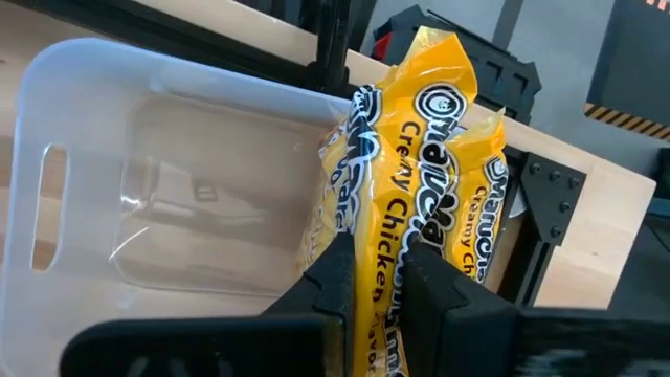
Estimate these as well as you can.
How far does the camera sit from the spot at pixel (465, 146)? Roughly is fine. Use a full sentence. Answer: The picture puts the spot at pixel (465, 146) at a depth of 11 cm.
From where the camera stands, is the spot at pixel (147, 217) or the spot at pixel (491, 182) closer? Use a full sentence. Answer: The nearer to the camera, of the spot at pixel (147, 217) and the spot at pixel (491, 182), is the spot at pixel (491, 182).
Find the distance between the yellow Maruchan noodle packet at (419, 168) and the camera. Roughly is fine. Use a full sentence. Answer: From where the picture was taken, the yellow Maruchan noodle packet at (419, 168) is about 10 cm away.
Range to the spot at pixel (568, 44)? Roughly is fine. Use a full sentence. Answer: The spot at pixel (568, 44) lies at roughly 131 cm from the camera.
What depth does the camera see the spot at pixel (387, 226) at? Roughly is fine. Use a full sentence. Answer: The z-distance from the camera to the spot at pixel (387, 226) is 9 cm.
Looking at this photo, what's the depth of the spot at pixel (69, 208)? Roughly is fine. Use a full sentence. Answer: The range from the camera to the spot at pixel (69, 208) is 20 cm.
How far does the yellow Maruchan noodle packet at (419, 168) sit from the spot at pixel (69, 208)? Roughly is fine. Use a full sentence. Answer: The actual distance between the spot at pixel (69, 208) and the yellow Maruchan noodle packet at (419, 168) is close to 21 cm.
